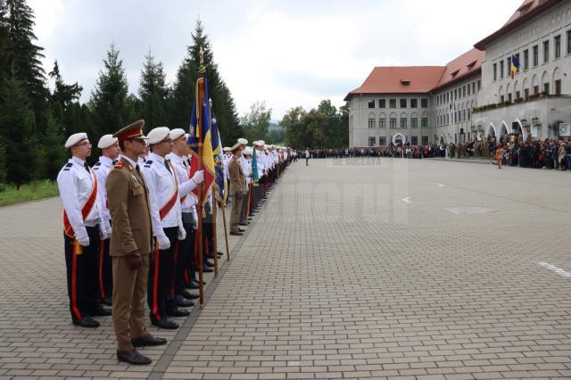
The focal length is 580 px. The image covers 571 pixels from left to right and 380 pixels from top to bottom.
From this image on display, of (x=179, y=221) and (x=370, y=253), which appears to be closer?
(x=179, y=221)

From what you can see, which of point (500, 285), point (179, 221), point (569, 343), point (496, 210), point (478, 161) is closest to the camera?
point (569, 343)

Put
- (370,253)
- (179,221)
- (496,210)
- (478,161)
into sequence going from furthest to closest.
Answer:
(478,161) → (496,210) → (370,253) → (179,221)

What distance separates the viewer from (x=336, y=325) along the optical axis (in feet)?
19.3

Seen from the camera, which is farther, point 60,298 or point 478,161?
point 478,161

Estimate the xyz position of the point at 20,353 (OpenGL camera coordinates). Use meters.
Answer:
(-2.36, -1.46, -5.17)

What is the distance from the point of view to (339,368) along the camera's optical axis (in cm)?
471

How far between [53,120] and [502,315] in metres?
27.6

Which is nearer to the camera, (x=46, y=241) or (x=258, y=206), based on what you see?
(x=46, y=241)

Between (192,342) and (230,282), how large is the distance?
248cm

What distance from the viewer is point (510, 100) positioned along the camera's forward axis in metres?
53.9

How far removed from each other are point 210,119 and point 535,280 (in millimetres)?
4813

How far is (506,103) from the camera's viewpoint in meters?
52.6

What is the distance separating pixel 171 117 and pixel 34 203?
24.4m

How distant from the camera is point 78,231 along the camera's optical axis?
5766 mm

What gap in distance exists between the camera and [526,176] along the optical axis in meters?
30.3

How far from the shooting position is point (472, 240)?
10930mm

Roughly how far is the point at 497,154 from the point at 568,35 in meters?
14.7

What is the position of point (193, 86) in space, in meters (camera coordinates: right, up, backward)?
(-6.79, 7.58, -42.56)

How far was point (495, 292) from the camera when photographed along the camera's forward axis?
708 centimetres

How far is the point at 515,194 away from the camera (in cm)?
2052

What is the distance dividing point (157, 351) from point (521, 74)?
59276 mm

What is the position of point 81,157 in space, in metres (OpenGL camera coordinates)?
(-2.18, 0.35, -6.20)
